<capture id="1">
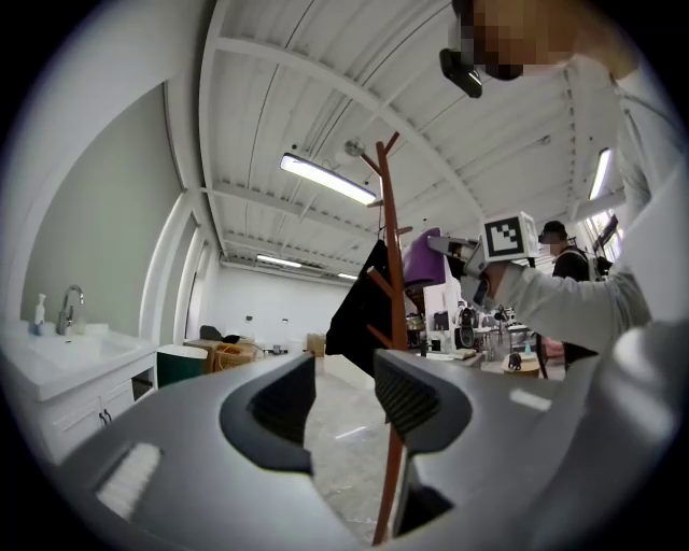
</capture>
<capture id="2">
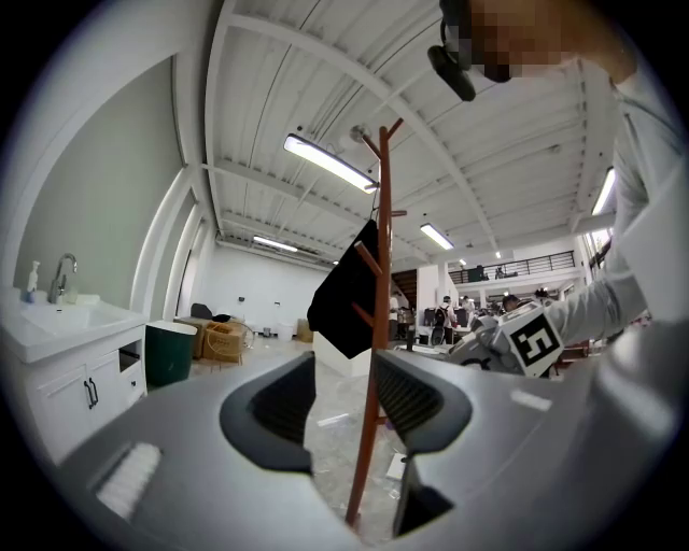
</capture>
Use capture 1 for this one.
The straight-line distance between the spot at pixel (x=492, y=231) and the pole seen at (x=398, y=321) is 24.3cm.
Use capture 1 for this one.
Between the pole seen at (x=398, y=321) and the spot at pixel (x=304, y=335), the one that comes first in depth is the pole seen at (x=398, y=321).
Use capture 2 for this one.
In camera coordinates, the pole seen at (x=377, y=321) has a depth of 33.1cm.
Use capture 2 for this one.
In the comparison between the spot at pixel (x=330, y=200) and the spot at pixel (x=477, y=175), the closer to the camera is the spot at pixel (x=477, y=175).
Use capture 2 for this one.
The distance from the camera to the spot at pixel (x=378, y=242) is 38.4cm.
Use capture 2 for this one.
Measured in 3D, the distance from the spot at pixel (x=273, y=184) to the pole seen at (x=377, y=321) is 259.7cm.
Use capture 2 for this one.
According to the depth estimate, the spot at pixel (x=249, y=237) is 408.4cm from the camera.
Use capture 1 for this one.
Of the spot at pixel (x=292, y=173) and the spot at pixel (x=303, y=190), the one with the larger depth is the spot at pixel (x=303, y=190).
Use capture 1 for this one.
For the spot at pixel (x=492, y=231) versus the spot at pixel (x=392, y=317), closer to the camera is the spot at pixel (x=492, y=231).
